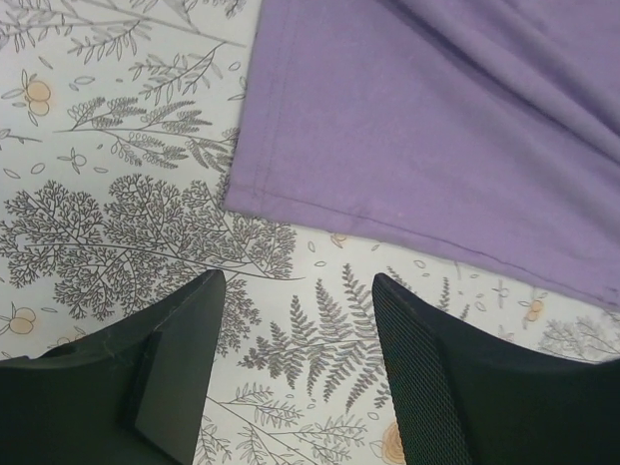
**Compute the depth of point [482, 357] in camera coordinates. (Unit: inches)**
2.8

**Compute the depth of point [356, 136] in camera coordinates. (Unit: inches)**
9.1

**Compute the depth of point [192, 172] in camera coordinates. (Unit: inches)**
8.3

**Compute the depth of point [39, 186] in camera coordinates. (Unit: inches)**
7.6

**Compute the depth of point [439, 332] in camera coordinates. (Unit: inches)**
3.5

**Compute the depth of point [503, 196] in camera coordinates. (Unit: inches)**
10.4

